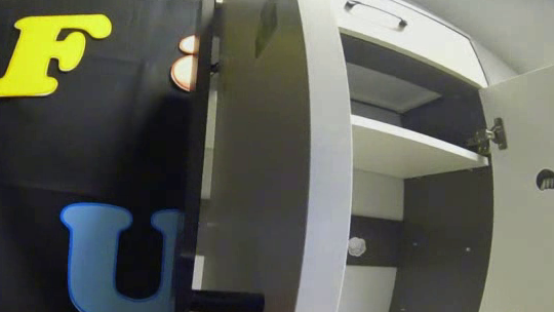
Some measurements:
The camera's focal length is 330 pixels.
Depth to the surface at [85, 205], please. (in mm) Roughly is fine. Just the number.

601

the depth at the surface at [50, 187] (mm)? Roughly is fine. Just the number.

583

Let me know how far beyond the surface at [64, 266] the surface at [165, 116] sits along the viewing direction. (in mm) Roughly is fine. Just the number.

174

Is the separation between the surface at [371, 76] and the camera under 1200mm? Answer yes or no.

yes

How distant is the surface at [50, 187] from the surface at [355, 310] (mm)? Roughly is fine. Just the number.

767

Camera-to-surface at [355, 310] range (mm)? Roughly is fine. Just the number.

678

